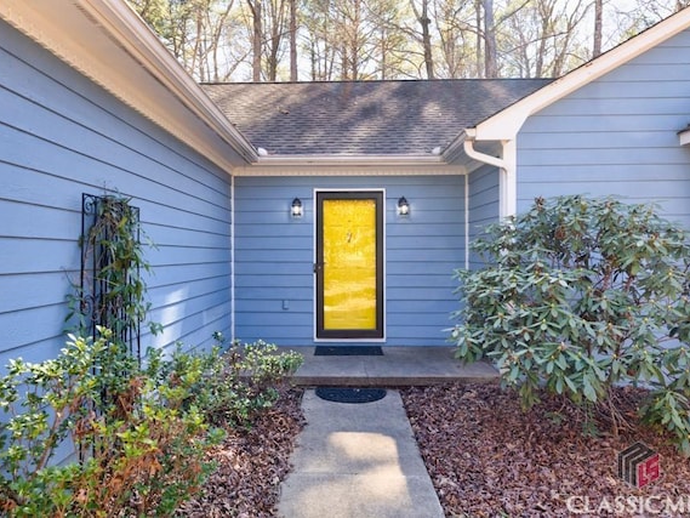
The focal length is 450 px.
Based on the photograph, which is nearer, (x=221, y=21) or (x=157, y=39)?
(x=157, y=39)

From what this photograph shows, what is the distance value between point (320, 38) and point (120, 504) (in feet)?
38.4

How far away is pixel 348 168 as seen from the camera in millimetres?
5599

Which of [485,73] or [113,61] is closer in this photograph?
[113,61]

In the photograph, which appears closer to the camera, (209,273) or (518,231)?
(518,231)

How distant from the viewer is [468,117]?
6.37 m

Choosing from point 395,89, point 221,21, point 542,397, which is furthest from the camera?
point 221,21

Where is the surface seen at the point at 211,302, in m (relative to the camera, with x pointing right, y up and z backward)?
(-1.46, -0.48, -4.88)

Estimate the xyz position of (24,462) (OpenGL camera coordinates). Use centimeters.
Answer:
(-143, -91, -197)

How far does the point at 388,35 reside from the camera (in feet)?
37.4

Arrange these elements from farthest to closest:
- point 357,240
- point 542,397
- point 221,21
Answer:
point 221,21, point 357,240, point 542,397

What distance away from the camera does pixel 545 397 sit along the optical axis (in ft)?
12.9

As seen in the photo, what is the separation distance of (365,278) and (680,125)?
355 centimetres

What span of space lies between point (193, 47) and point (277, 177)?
7.73 meters

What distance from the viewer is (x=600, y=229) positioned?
3402 mm

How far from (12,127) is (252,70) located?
10.5m

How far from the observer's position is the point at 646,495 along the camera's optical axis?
2.65 m

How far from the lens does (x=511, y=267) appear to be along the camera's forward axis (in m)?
3.50

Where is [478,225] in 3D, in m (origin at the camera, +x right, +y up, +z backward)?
(1.52, 0.39, -5.22)

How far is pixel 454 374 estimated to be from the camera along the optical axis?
4535mm

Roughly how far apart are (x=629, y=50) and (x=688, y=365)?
2.92 meters

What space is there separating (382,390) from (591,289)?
211 cm

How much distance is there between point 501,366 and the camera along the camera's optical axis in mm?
3110
